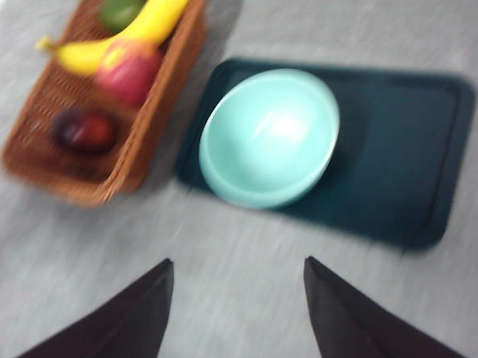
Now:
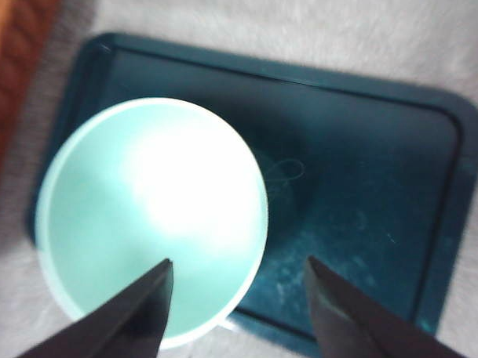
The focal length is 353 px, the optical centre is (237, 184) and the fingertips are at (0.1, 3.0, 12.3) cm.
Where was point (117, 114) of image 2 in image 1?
[246, 87]
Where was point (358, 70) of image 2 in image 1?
[393, 68]
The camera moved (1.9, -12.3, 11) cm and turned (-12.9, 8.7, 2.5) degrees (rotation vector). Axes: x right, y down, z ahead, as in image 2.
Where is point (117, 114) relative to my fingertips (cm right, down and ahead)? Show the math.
Match in image 1: (246, 87)
Lens distortion: small
Without the rotation = (246, 87) rotated by (12.9, -8.7, -2.5) degrees = (184, -6)
Disparity in y = -6 - 114 = -120 px
Pixels from centre = -6 - 184 = -190 px
Depth = (focal length × move down - pixels from centre × move ahead) / disparity = (353 × (-12.3) - (-190) × 11) / (-120) = (-4341.9 - (-2090)) / (-120) = -2251.9 / (-120) = 18.8 cm
Right of the camera = (x - centre x) × depth / focal length = (117 - 237) × 18.8 / 353 = -6.4 cm
Down from the camera = (y - centre y) × depth / focal length = (114 - 184) × 18.8 / 353 = -3.7 cm
Offset = (right, down, depth) - fingertips = (-6.4, -3.7, 18.8) - (0.1, 3.0, 12.3) = (-6.5, -6.7, 6.5) cm
Between the fingers? no
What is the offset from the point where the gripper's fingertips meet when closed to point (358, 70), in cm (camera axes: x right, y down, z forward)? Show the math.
Match in image 1: (393, 68)
Lens distortion: small
Without the rotation = (393, 68) rotated by (12.9, -8.7, -2.5) degrees = (338, -25)
Disparity in y = -25 - 70 = -95 px
Pixels from centre = -25 - 184 = -209 px
Depth = (focal length × move down - pixels from centre × move ahead) / disparity = (353 × (-12.3) - (-209) × 11) / (-95) = (-4341.9 - (-2299)) / (-95) = -2042.9 / (-95) = 21.5 cm
Right of the camera = (x - centre x) × depth / focal length = (358 - 237) × 21.5 / 353 = 7.4 cm
Down from the camera = (y - centre y) × depth / focal length = (70 - 184) × 21.5 / 353 = -6.9 cm
Offset = (right, down, depth) - fingertips = (7.4, -6.9, 21.5) - (0.1, 3.0, 12.3) = (7.3, -9.9, 9.2) cm
Between the fingers? no
